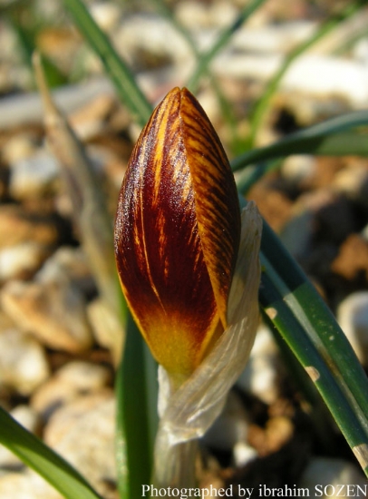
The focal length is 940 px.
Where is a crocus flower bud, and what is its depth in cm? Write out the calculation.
Location: (178, 235)
Edge pixels: (178, 88), (178, 385)
Span in the image = 385 - 88 = 297 px
Real span ≈ 2.5 cm
Depth = focal length * real span / span in the image = 940 * 2.5 / 297 = 7.9 cm
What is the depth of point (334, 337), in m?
0.086
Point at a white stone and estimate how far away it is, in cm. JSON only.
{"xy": [261, 368], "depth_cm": 12.3}
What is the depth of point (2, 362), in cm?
13.6
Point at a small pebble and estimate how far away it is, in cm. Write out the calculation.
Location: (70, 386)
Edge pixels: (32, 406), (107, 367)
Span in the image = sqrt((107 - 32)^2 + (406 - 367)^2) = 85 px
Real span ≈ 1.2 cm
Depth = focal length * real span / span in the image = 940 * 1.2 / 85 = 13.3 cm
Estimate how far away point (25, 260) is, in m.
0.159
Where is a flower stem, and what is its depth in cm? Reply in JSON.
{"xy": [174, 462], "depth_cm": 9.2}
